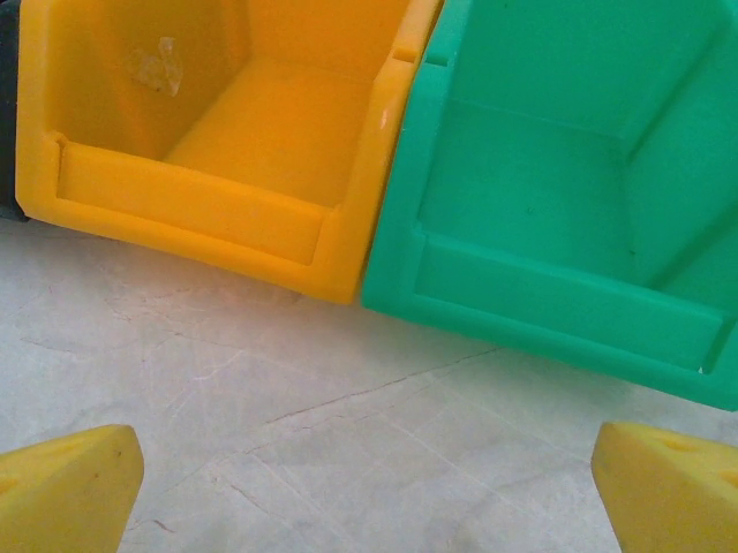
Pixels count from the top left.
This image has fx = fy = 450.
**Question:** How far away from the viewer does pixel (377, 533) sit? Round it.
**Answer:** approx. 5 in

**Question:** what depth is pixel (329, 182) at
Round it.
**Answer:** approx. 8 in

**Question:** Between pixel (243, 346) and pixel (384, 216), how far is it? Round it.
**Answer:** approx. 3 in

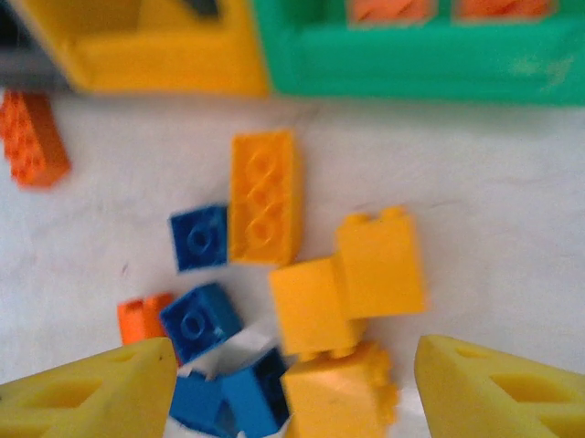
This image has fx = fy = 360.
**Question:** How far away from the viewer does pixel (235, 175) sit? Round it.
**Answer:** approx. 7 in

**Question:** what depth is pixel (526, 155) at
Round it.
**Answer:** approx. 6 in

**Question:** Between pixel (422, 216) and pixel (253, 418), how far is it? Round it.
**Answer:** approx. 5 in

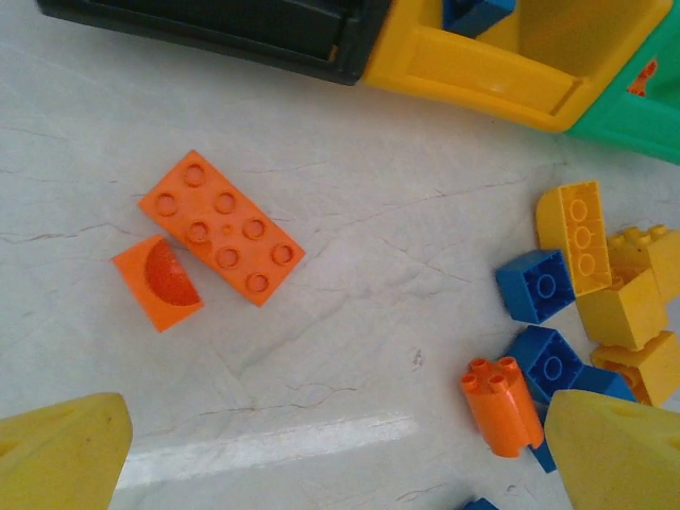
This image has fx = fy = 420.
**Question:** How far away from the viewer does pixel (74, 179) sit? Round it.
**Answer:** approx. 7 in

**Question:** what depth is pixel (248, 208) at
Round it.
**Answer:** approx. 7 in

**Question:** Between pixel (636, 173) and pixel (564, 233), how far is it? Round it.
**Answer:** approx. 4 in

